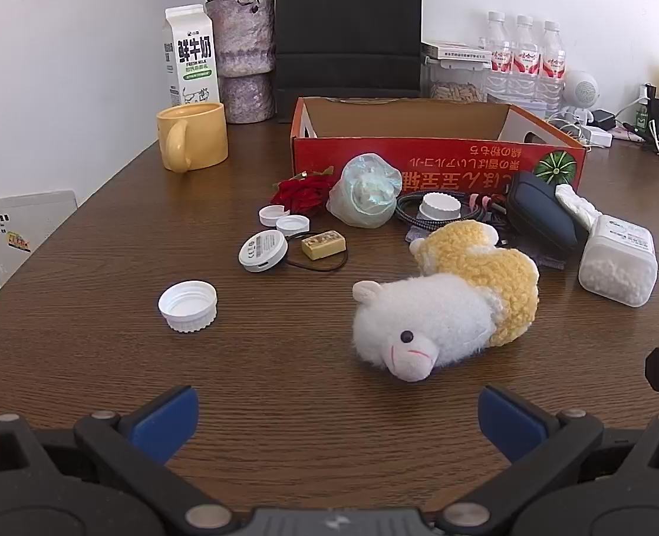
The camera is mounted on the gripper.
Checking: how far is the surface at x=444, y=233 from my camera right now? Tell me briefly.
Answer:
About 11.7 inches from the camera.
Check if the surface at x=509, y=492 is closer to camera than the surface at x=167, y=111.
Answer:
Yes
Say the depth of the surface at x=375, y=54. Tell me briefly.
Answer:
Maybe 27.6 inches.
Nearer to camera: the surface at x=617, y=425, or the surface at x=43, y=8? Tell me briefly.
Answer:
Looks like the surface at x=617, y=425.
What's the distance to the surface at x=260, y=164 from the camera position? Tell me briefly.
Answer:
22.5 inches or so.
